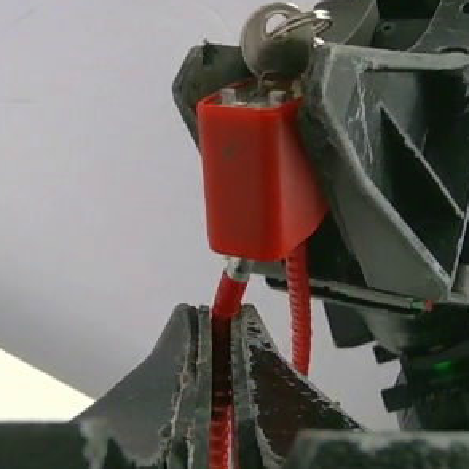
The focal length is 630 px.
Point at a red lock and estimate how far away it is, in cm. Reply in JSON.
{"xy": [262, 192], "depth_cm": 11.1}
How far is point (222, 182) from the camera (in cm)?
11.4
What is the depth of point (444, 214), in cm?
16.0
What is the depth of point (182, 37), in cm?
50.3
